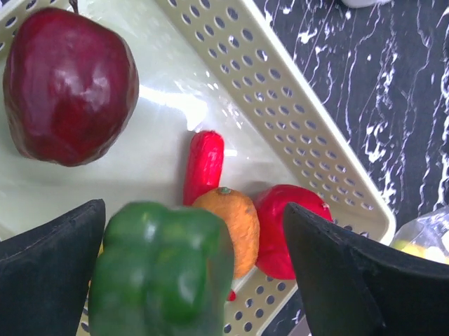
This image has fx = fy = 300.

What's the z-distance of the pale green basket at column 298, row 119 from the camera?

21.9 centimetres

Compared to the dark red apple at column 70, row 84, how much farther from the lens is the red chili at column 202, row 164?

8.2 centimetres

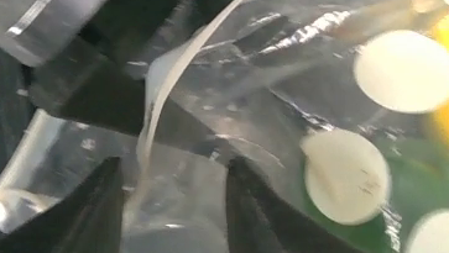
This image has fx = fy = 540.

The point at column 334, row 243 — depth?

9.1 centimetres

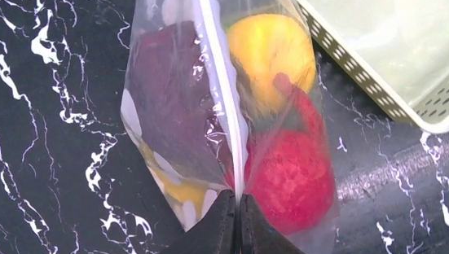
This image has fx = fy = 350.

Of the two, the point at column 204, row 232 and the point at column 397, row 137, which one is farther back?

The point at column 397, row 137

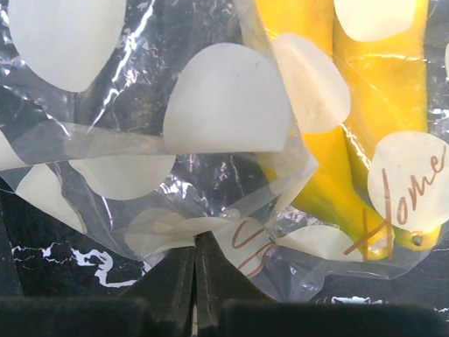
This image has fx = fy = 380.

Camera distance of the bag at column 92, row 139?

7.8 centimetres

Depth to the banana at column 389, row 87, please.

10.8 centimetres

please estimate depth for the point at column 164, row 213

10.0 centimetres

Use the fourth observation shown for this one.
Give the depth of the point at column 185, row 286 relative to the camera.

8.7 centimetres

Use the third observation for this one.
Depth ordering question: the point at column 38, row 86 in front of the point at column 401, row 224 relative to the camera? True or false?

False

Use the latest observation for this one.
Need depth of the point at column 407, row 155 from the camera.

10.9 centimetres

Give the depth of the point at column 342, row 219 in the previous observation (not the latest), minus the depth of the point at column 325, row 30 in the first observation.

5.3 centimetres

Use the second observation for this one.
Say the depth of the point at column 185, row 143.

19.3 centimetres

